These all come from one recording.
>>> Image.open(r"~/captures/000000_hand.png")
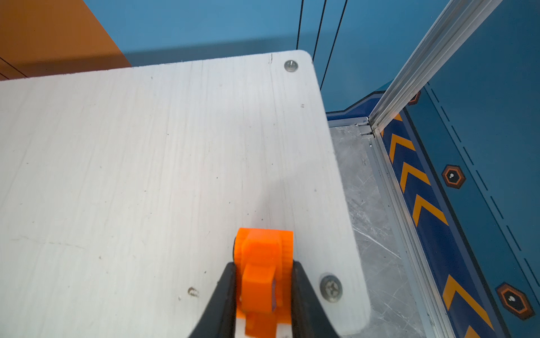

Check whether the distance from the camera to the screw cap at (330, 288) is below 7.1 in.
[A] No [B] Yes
[B] Yes
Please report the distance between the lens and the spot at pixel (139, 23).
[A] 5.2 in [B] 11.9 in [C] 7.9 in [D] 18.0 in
[B] 11.9 in
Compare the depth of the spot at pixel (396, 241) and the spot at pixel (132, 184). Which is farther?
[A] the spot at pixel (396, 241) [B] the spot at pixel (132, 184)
[A] the spot at pixel (396, 241)
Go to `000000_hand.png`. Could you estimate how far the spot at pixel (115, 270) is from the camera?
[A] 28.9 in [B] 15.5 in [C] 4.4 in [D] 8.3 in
[C] 4.4 in
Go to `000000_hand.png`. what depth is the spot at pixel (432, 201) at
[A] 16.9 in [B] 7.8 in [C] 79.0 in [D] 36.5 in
[A] 16.9 in
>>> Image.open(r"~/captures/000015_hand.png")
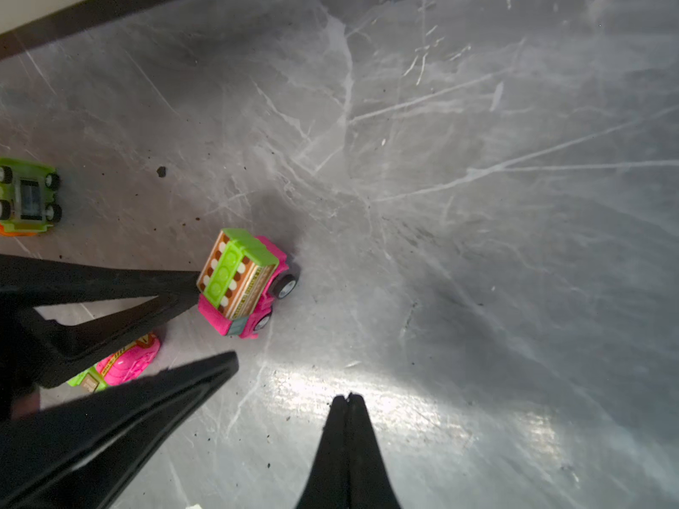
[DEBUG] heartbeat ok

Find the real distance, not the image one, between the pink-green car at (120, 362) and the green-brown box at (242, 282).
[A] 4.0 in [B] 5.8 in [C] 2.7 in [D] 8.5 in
[A] 4.0 in
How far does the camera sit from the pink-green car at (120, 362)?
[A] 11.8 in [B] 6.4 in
[B] 6.4 in
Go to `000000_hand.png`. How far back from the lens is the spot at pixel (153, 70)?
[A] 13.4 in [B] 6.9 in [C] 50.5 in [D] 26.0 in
[B] 6.9 in
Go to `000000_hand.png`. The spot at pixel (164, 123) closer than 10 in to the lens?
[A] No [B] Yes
[B] Yes
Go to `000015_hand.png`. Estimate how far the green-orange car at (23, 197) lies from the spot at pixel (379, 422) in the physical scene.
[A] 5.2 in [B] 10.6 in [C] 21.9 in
[B] 10.6 in
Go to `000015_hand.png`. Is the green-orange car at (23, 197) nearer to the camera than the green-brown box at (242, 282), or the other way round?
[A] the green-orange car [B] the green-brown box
[B] the green-brown box
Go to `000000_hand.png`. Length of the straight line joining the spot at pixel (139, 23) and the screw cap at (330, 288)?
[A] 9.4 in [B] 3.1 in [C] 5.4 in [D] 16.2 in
[D] 16.2 in
